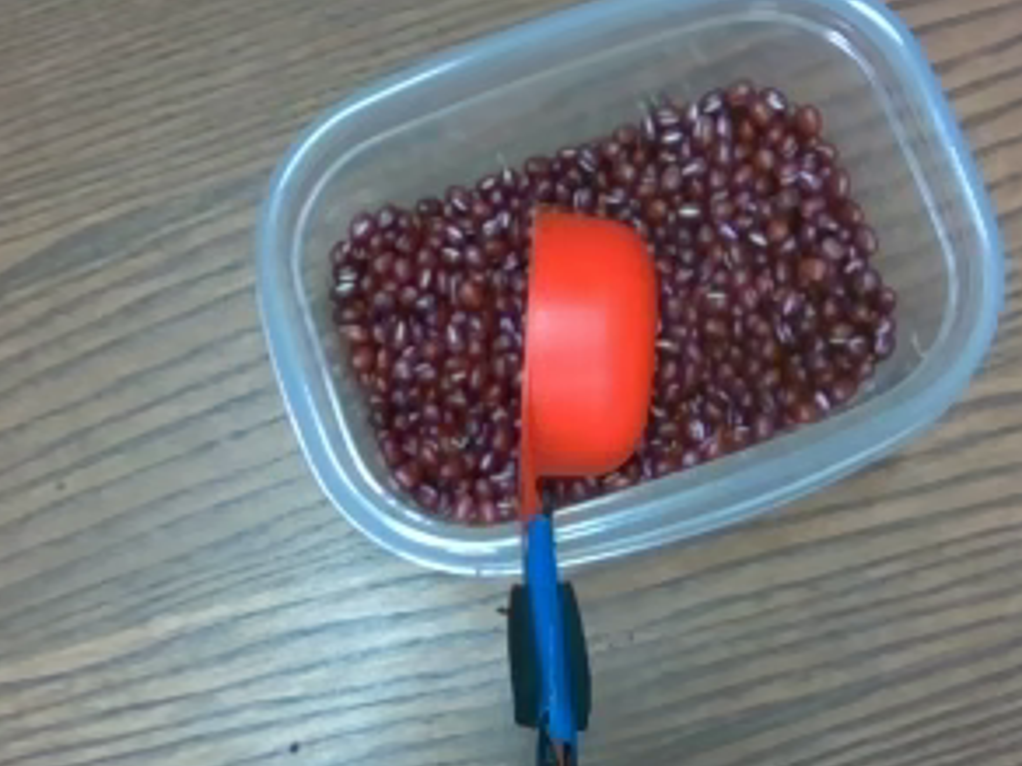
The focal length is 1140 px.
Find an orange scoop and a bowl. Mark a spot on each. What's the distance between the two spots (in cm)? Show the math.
Orange scoop: at (589, 306), depth ~ 25.0 cm
Bowl: at (526, 92), depth ~ 27.1 cm
Gap across the image ~ 5.6 cm
Depth gap = 27.1 - 25.0 = 2.1 cm
Total distance = sqrt(gap across the image**2 + depth gap**2) = sqrt(5.6**2 + 2.1**2) = 6.0 cm
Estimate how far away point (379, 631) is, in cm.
31.8
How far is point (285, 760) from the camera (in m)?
0.316
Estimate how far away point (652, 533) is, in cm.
25.0
